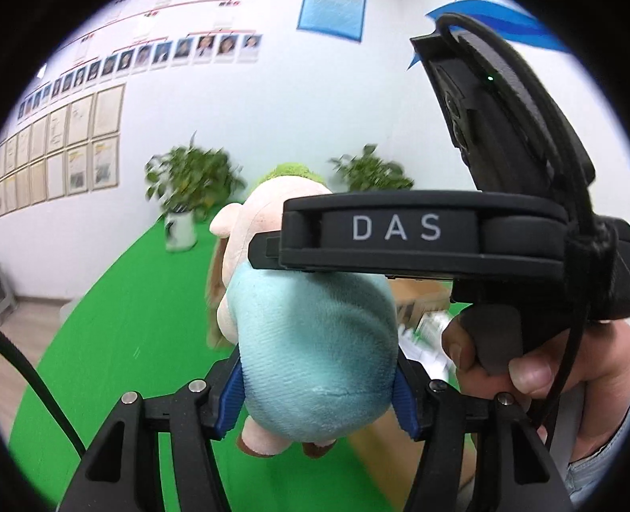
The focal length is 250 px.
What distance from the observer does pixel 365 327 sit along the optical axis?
3.43 inches

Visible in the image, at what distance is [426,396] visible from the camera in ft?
0.225

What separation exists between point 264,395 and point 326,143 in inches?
58.24

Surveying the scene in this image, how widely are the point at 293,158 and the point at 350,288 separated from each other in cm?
141.2

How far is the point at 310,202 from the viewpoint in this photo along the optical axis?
0.222 feet

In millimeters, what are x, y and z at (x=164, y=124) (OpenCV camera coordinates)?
(-901, -809, 1115)

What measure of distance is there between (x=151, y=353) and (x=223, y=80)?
4.819ft

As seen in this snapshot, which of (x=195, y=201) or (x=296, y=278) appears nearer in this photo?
(x=296, y=278)

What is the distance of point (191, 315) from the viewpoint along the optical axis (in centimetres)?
39.3

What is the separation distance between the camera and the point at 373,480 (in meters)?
0.167

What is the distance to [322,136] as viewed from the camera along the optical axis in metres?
1.343

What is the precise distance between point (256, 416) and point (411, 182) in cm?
133.5

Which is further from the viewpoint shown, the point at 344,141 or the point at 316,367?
the point at 344,141

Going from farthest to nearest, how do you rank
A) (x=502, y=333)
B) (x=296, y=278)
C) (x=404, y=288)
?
1. (x=404, y=288)
2. (x=296, y=278)
3. (x=502, y=333)

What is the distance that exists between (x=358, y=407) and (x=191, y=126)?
1553 mm

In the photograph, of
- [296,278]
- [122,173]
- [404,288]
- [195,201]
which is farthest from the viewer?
[122,173]

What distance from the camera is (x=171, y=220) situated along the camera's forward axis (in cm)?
59.2

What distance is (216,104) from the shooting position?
1149 millimetres

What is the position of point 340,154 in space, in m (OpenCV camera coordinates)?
(0.155, -0.625, 1.407)

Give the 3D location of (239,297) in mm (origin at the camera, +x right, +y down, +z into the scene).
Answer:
(-33, 18, 103)

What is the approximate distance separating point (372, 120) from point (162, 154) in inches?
51.45

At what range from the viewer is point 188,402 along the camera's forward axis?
6.2cm

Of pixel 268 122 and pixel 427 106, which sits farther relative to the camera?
pixel 268 122
